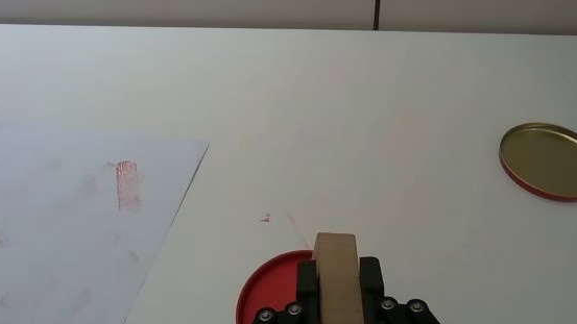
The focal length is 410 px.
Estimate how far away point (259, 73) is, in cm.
34.0
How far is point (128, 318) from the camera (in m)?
0.204
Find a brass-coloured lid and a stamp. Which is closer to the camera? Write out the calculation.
Brass-coloured lid: pixel (554, 159), depth: about 27.1 cm
Stamp: pixel (335, 258), depth: about 17.1 cm
Comparison: 17.1 < 27.1
Closer to the camera: stamp
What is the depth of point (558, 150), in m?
0.275
